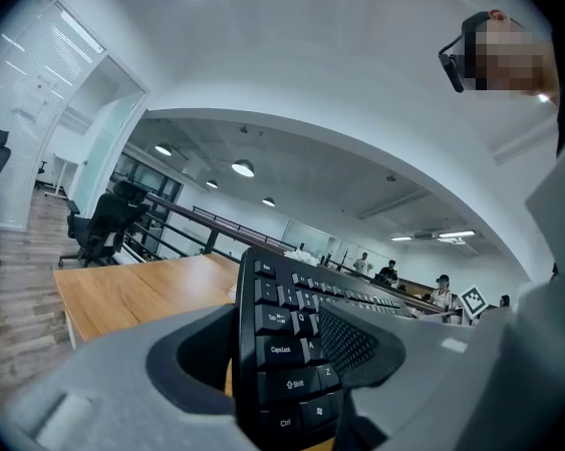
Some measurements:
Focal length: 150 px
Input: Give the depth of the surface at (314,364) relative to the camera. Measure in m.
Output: 0.076m
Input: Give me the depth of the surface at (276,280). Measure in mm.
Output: 106mm
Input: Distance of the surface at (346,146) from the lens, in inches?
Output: 52.7in
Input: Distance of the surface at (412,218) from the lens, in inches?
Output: 161.8in
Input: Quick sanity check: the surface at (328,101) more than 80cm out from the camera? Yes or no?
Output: Yes
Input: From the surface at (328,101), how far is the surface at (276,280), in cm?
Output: 180.4cm
